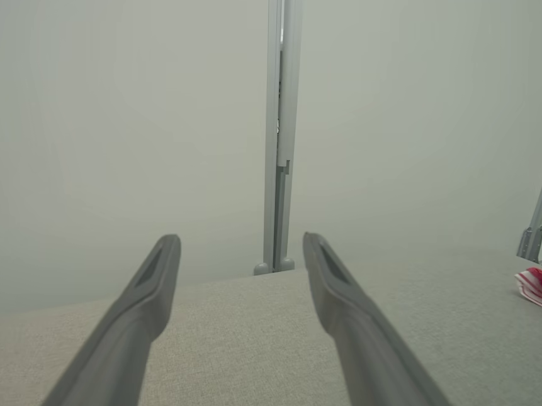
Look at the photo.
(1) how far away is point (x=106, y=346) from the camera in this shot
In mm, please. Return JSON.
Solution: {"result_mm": 58}
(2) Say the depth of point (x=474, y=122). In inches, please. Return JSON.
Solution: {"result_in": 36.4}
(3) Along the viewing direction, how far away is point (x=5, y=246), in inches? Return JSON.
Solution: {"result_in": 21.8}
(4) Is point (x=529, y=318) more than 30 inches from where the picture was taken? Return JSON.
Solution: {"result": false}
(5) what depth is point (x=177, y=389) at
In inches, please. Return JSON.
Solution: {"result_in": 10.1}
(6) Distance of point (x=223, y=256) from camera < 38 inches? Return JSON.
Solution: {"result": true}
